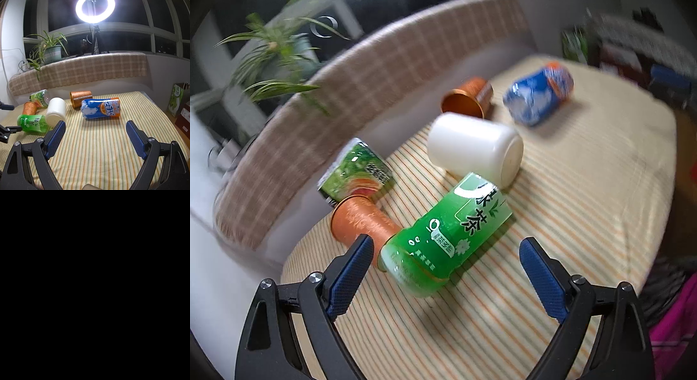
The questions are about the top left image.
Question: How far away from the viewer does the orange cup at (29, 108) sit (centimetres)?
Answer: 31.2 cm

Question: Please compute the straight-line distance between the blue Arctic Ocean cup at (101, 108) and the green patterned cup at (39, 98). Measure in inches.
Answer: 11.5 in

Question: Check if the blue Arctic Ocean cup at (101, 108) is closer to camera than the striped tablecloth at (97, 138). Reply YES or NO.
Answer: NO

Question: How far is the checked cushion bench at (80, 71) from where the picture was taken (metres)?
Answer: 0.437 m

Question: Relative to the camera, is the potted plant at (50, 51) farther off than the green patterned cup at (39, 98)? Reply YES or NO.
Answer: YES

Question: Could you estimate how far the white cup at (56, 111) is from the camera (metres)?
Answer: 0.254 m

